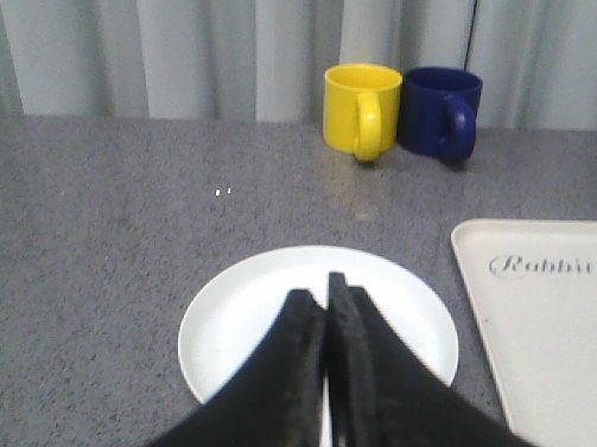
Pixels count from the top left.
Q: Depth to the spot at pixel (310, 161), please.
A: 64.8 centimetres.
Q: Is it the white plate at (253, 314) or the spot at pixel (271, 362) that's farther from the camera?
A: The white plate at (253, 314).
